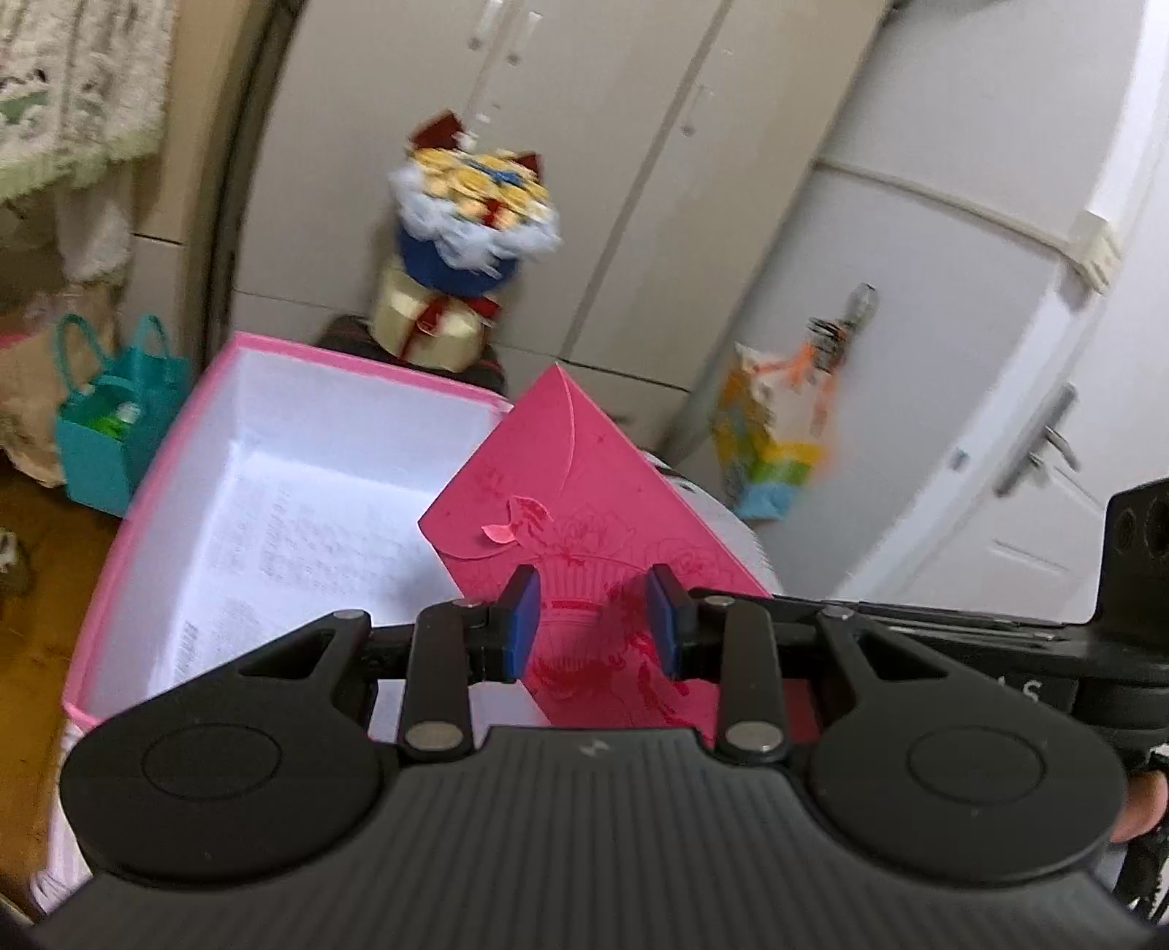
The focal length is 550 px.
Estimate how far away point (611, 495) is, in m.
0.18
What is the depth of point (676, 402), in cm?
132.4
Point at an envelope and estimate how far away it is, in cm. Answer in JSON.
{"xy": [584, 503], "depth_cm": 17.9}
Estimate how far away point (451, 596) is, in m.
0.37
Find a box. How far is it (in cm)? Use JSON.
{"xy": [147, 527], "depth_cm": 19.8}
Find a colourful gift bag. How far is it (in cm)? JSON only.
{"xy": [774, 438], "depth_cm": 82.9}
